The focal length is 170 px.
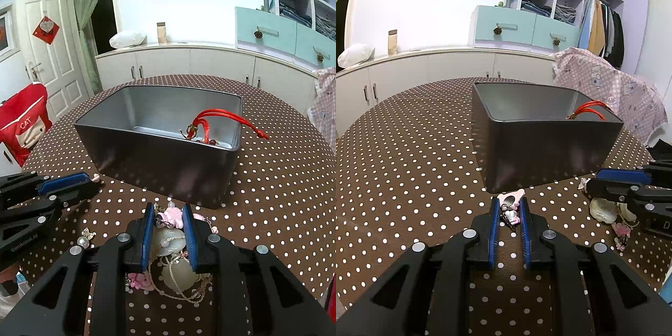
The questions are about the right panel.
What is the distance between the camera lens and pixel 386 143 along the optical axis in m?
0.171

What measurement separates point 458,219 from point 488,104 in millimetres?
125

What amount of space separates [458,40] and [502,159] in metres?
1.351

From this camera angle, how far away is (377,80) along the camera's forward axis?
64.1 centimetres

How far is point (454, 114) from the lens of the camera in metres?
0.239

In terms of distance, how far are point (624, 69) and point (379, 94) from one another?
182.5 cm

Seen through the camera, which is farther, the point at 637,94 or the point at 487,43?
the point at 487,43

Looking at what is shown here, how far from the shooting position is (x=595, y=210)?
130 millimetres

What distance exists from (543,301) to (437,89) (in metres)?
0.394

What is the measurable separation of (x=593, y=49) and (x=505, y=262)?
4.366 ft

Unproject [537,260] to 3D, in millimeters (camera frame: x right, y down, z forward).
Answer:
(15, 41, 65)

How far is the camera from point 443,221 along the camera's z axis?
0.376ft

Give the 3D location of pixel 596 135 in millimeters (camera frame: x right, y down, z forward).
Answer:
(83, -28, 131)

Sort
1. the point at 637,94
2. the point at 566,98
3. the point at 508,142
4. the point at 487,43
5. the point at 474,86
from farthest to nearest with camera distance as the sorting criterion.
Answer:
the point at 487,43 → the point at 637,94 → the point at 566,98 → the point at 474,86 → the point at 508,142

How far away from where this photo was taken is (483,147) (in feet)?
0.418

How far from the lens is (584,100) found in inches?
7.23

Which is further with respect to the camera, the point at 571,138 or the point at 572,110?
the point at 572,110

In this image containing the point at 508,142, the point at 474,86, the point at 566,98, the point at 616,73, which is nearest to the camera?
the point at 508,142

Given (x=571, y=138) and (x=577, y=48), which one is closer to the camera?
(x=571, y=138)

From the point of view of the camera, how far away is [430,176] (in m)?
0.145

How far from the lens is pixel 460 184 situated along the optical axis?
143mm

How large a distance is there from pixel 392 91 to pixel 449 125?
848 mm

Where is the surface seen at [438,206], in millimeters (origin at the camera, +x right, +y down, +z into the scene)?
(-52, 31, 123)
